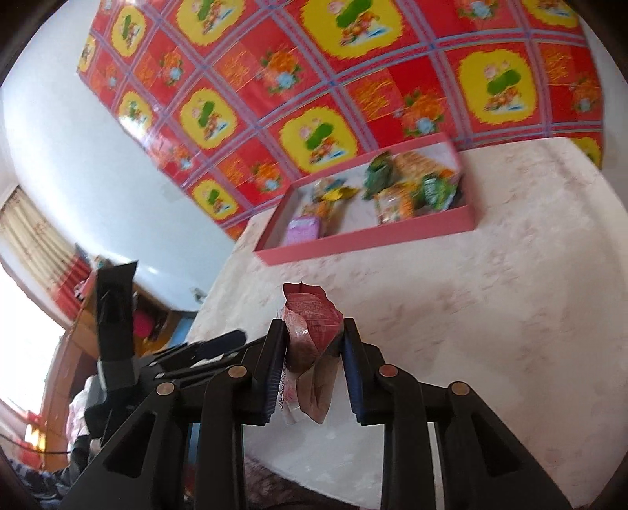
Say the depth of the point at (415, 144). 30.2 centimetres.
the depth at the point at (325, 248)? 28.1 centimetres.
farther from camera: the point at (221, 133) than the point at (126, 184)? Nope.
is the camera less than 20 centimetres away from the point at (396, 206) Nope.
